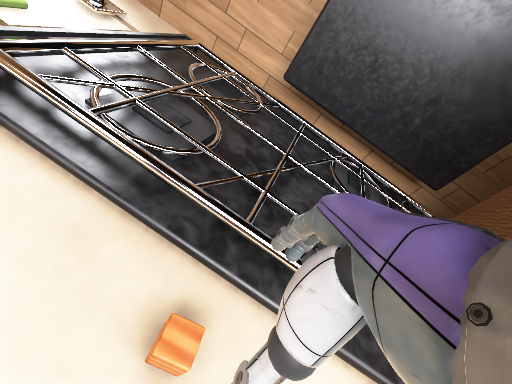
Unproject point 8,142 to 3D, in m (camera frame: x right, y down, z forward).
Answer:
(-0.405, -0.081, 0.372)

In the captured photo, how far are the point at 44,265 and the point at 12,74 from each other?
13.71 inches

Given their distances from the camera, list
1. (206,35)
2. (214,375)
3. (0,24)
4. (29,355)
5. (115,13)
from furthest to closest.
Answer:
(206,35), (115,13), (0,24), (214,375), (29,355)

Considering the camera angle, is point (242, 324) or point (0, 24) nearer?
point (242, 324)

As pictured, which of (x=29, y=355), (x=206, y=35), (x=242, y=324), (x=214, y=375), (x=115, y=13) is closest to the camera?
(x=29, y=355)

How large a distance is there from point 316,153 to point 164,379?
814 mm

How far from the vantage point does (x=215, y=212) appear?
0.410 m

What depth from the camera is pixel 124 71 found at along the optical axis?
62.0cm

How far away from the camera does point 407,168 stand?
4.033 ft

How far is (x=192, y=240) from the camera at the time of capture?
39.2cm

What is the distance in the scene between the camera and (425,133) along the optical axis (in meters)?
1.116

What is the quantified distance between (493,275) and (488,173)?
1809 mm

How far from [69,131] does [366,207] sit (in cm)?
51.2

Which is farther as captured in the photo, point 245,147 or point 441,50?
point 441,50

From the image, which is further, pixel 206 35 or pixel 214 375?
pixel 206 35

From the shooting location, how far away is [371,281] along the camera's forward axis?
64 mm

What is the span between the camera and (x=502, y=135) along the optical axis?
1.022m

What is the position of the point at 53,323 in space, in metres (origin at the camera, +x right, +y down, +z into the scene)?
(-0.235, 0.153, 0.265)

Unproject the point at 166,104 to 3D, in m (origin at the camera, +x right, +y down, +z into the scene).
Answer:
(-0.231, -0.225, 0.586)

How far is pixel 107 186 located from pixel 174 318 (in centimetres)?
24.2

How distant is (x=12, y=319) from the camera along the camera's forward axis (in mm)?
251

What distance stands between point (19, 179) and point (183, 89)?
438 millimetres

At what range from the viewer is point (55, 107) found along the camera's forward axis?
43.2 cm
